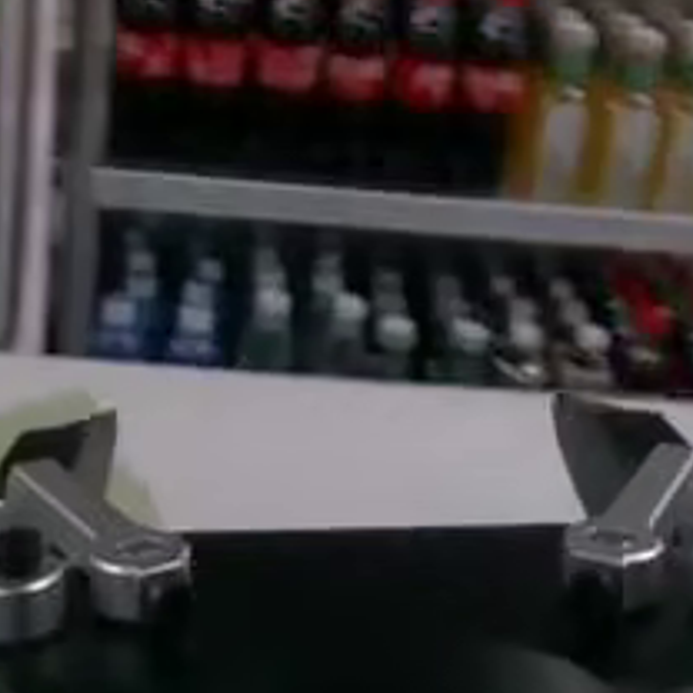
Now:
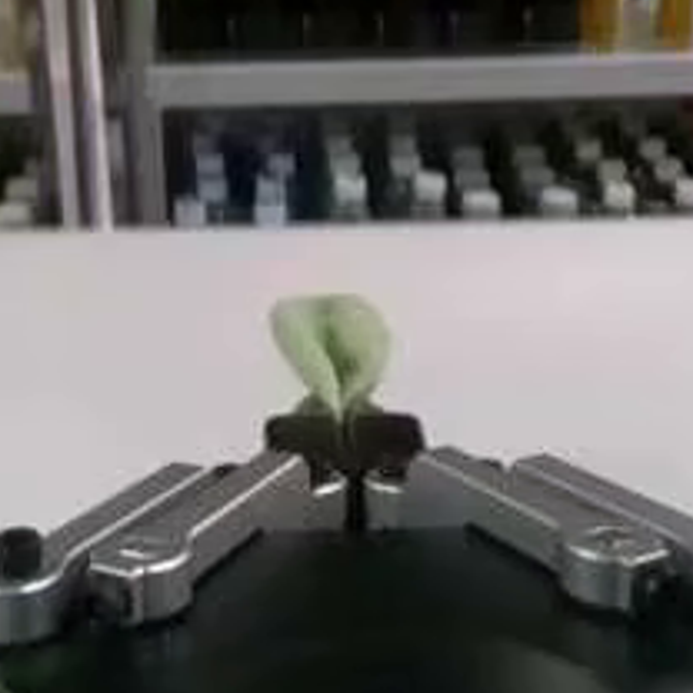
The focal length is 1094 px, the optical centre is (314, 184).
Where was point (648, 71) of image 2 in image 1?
[561, 222]
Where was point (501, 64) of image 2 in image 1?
[427, 203]
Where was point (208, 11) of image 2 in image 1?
[157, 122]
